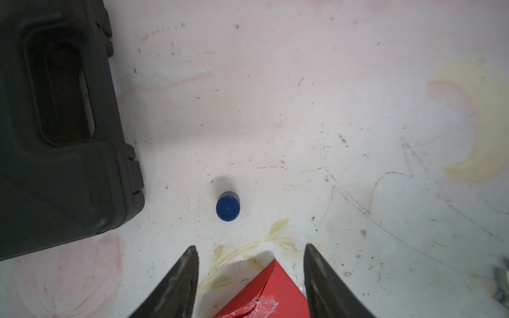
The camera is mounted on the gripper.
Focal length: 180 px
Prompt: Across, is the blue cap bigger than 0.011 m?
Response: Yes.

